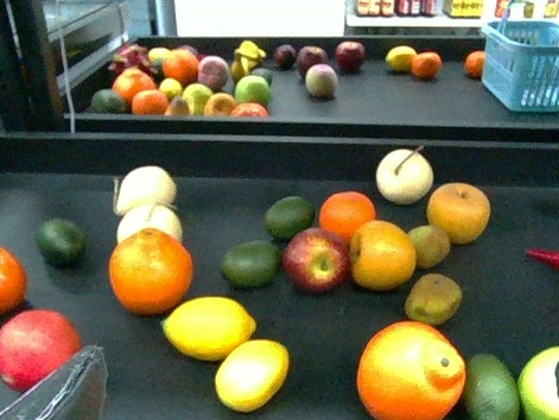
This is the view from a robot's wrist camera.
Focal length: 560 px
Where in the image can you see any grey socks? No grey socks in this image
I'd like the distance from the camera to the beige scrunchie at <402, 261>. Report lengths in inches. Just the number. Beige scrunchie not visible
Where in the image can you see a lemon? <254, 374>
